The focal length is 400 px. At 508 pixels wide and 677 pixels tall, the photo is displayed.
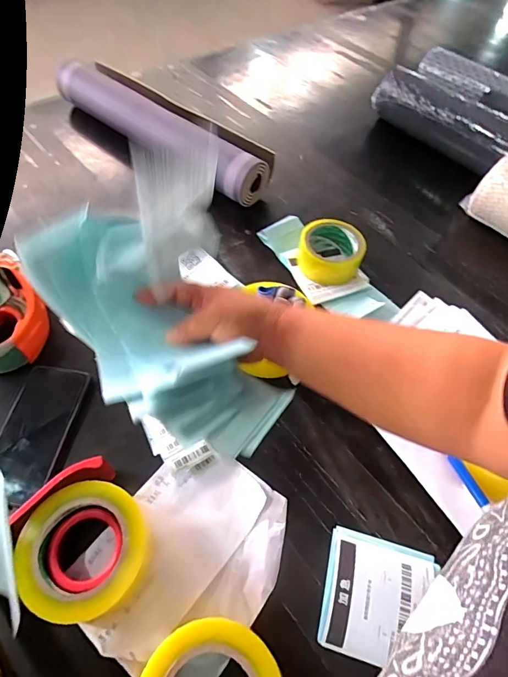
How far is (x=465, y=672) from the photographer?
0.628 ft

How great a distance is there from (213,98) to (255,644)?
0.980 m

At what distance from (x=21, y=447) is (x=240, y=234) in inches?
17.08

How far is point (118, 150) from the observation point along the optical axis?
0.827 metres

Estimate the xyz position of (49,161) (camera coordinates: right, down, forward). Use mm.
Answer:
(-380, -329, 749)

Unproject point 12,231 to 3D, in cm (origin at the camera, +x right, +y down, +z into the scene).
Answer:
(-38.8, -17.2, 64.7)

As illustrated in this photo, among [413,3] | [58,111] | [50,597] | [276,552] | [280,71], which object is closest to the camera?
[50,597]

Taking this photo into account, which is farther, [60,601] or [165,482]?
[165,482]

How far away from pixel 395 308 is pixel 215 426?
360mm

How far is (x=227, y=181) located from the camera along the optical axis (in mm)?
683

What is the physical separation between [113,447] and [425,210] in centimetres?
66.4

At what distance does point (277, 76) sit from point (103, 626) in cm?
114.7

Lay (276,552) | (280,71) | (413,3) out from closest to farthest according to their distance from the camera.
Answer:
(276,552) < (280,71) < (413,3)

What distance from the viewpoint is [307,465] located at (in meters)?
0.469

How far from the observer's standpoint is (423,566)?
40.3cm

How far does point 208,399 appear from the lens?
354 millimetres

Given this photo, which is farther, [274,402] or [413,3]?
[413,3]

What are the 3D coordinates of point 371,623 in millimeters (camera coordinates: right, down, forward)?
(109, 265, 374)

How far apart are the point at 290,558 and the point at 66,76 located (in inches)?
37.75

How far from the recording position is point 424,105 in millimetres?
782

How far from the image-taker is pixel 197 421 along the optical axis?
1.148 feet

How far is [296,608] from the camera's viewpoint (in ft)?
1.294

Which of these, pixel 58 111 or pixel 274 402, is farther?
pixel 58 111
